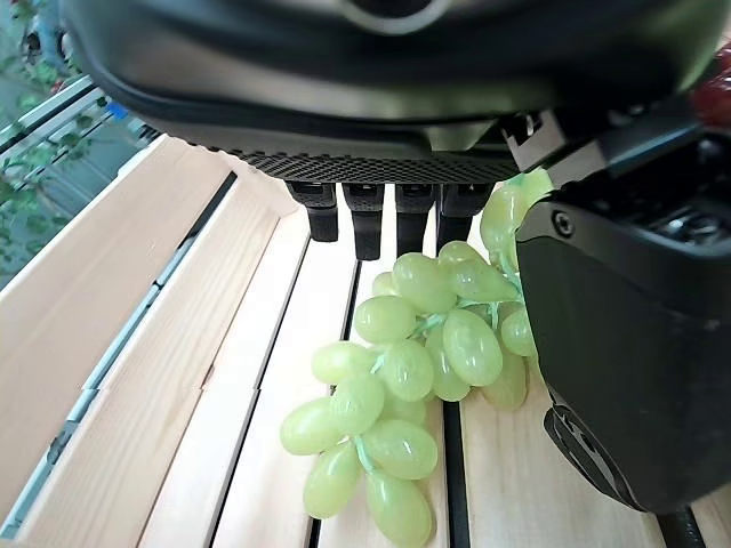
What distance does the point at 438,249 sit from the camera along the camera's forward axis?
156mm

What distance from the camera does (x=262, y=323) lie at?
0.263 metres

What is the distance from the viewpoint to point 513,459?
0.136m

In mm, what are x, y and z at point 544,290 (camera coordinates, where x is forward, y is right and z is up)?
(77, 35, -1)

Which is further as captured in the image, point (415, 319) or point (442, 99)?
point (415, 319)

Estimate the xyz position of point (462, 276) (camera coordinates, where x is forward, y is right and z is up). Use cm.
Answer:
(14.3, 3.2, 0.3)

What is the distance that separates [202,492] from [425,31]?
22.7 centimetres

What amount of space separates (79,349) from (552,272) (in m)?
0.262

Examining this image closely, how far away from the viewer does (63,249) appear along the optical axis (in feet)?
0.720

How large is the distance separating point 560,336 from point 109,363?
0.258 meters

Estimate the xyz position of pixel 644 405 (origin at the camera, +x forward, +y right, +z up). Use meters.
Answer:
(0.066, 0.049, -0.023)

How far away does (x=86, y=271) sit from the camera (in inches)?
8.91

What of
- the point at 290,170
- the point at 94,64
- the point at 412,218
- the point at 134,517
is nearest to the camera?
the point at 94,64

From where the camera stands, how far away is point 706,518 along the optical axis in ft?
0.354

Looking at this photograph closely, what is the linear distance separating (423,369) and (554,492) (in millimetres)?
63

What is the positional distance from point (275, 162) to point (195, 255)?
0.243 metres

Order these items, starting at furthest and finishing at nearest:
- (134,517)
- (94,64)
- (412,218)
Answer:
(134,517) > (412,218) > (94,64)

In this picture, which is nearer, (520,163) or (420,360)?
(520,163)

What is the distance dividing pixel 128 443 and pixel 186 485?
46mm

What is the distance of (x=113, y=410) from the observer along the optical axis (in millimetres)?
206

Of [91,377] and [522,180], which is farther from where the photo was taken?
[91,377]

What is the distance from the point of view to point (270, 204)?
1.204 feet

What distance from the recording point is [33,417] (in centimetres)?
18.3
